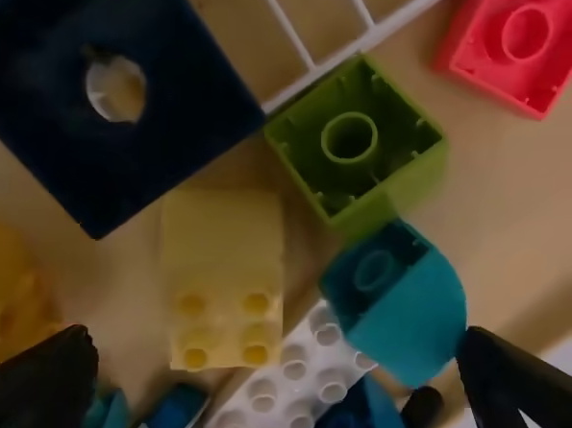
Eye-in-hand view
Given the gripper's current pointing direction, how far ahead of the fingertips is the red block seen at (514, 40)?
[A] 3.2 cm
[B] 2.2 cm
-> [A] 3.2 cm
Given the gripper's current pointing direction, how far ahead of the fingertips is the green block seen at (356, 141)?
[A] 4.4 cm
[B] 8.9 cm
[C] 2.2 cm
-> [C] 2.2 cm
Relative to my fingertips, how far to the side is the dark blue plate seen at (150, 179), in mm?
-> Left by 19 mm
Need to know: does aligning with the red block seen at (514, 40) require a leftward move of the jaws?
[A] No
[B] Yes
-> [A] No
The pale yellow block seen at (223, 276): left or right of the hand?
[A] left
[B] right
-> [A] left
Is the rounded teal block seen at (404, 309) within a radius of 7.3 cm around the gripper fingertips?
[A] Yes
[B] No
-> [A] Yes
